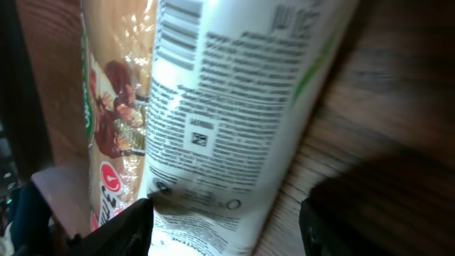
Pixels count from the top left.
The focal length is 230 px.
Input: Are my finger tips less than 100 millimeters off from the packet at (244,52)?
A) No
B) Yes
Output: B)
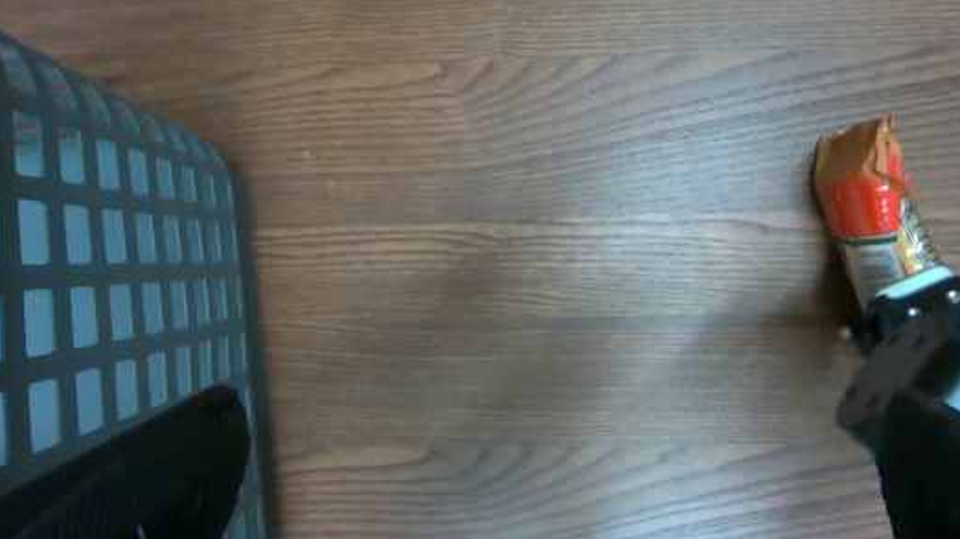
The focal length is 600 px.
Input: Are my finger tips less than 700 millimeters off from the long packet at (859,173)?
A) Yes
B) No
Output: A)
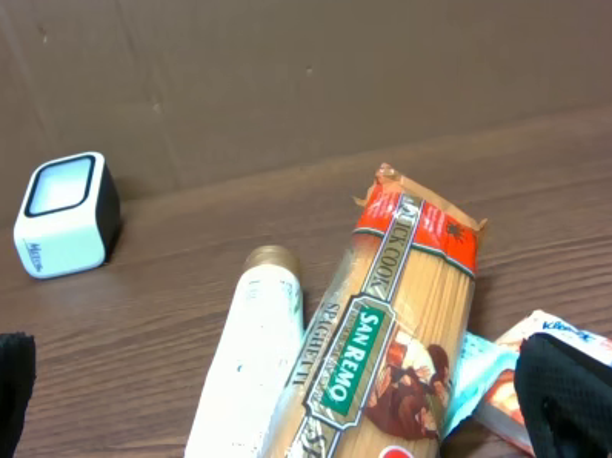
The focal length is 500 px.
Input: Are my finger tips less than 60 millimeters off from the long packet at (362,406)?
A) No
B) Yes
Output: A)
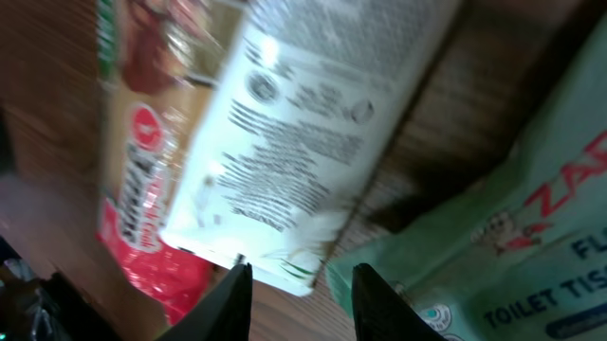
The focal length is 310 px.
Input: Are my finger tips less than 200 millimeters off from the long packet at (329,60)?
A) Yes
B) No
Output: A)
